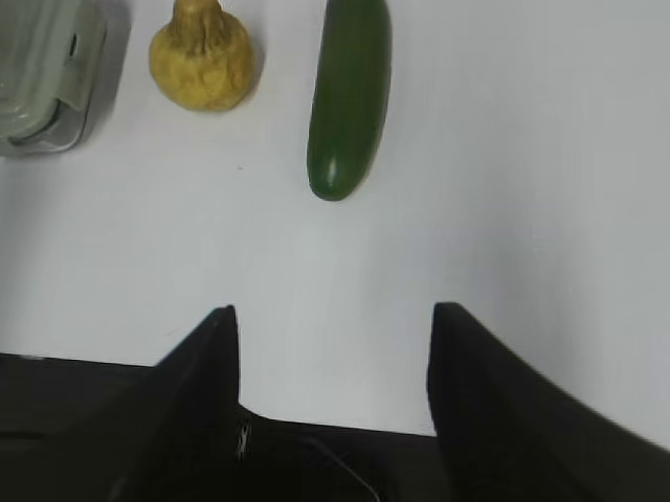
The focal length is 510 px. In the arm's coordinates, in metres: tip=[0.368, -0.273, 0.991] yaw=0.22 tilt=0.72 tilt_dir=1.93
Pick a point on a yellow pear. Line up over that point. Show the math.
Yellow pear: at (201, 56)
Going straight down, the gripper lands at: (368, 365)
Offset right in the picture ≈ -0.102 m
Offset up in the picture ≈ 0.196 m
Picture right, in the arm's axes = (cos(yaw), sin(yaw)) = (cos(0.22), sin(0.22)) = (0.976, 0.218)
Picture up, in the arm's axes = (-sin(yaw), cos(yaw)) = (-0.218, 0.976)
Move = offset right × picture right + offset up × picture up = -0.102 × (0.976, 0.218) + 0.196 × (-0.218, 0.976) = (-0.142, 0.169) m
Goal = tip + move = (0.368, -0.273) + (-0.142, 0.169) = (0.226, -0.104) m
Length of the move = √((-0.142)² + 0.169²) = 0.221 m
Lined up before moving (within 0.02 m)? 0.221 ≥ 0.02, so no
